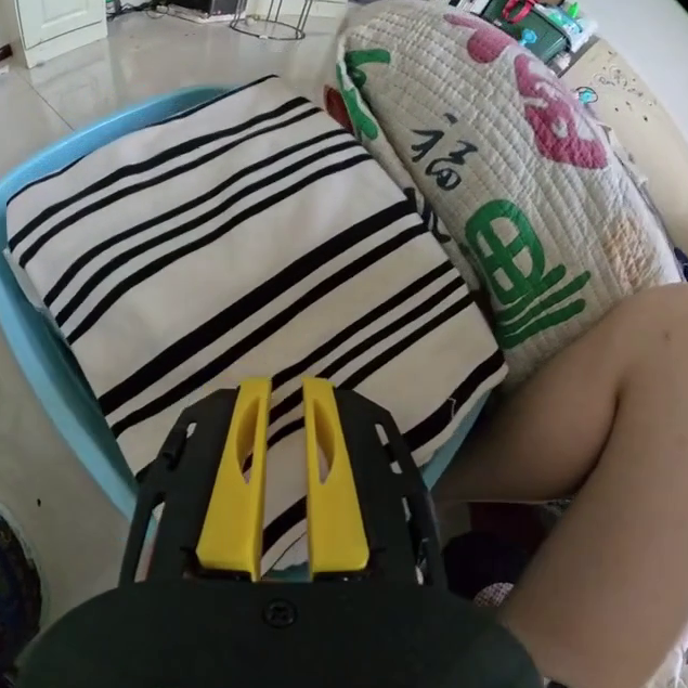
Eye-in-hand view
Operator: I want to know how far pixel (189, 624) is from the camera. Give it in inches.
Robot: 1.3
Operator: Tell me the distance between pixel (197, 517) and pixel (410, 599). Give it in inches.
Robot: 2.1
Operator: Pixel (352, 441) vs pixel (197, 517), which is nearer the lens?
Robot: pixel (197, 517)
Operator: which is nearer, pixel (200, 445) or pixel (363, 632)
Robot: pixel (363, 632)
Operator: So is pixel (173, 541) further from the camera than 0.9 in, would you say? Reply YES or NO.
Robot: YES
